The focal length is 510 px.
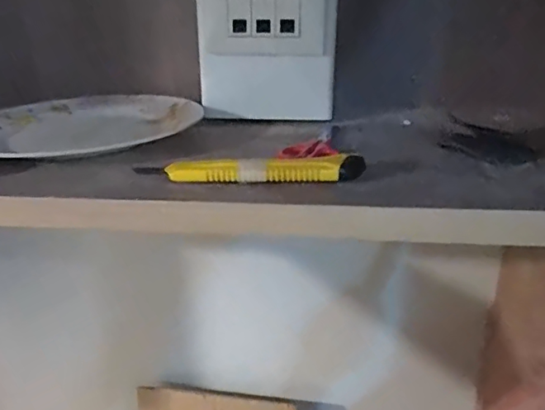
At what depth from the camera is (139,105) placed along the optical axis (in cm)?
58.0

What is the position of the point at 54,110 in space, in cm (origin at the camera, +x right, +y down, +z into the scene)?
(-25.2, -10.9, 58.5)

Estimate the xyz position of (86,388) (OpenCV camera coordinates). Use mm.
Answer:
(-380, 374, 1022)

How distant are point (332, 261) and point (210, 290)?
19.3 cm

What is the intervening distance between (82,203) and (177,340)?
1.712 feet

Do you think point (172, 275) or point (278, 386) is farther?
point (278, 386)

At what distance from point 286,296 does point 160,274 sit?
194mm

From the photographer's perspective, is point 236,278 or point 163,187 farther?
point 236,278

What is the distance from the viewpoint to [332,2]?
19.06 inches

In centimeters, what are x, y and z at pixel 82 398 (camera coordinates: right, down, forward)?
(-38.5, 39.3, 101.5)

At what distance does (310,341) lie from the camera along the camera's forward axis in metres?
0.80

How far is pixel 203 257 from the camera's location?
0.74 meters

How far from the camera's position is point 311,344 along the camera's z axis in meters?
0.80

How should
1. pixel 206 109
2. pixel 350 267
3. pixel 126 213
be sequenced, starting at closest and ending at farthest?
pixel 126 213 < pixel 206 109 < pixel 350 267

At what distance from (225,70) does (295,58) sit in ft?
0.24

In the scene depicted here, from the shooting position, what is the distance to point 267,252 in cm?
74.5

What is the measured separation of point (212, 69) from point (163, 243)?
27.8 cm

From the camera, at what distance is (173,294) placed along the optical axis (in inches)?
30.43

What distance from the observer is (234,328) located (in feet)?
2.66

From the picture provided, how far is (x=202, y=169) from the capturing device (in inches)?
14.67

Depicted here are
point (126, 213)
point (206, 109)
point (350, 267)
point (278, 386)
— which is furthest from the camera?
point (278, 386)

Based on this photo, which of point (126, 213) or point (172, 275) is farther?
point (172, 275)

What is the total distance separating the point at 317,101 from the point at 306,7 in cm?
9.1
